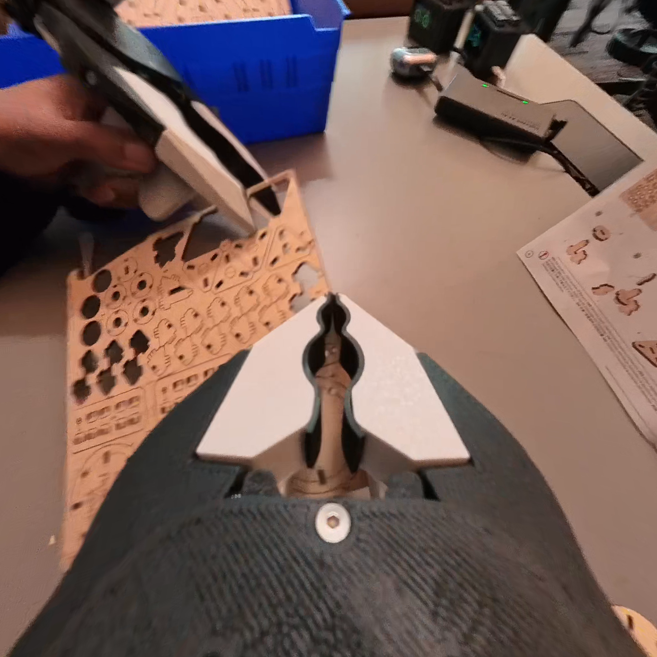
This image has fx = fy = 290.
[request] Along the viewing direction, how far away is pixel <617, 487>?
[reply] 7.6 in
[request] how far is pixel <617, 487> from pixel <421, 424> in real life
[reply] 8.9 in
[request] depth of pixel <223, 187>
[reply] 6.6 in
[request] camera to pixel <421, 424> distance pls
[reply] 2.8 in
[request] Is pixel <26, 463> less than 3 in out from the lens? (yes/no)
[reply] No
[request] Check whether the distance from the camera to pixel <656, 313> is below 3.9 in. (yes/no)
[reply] No
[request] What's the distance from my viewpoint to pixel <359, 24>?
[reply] 17.6 in
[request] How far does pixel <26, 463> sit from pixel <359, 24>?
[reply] 26.1 in
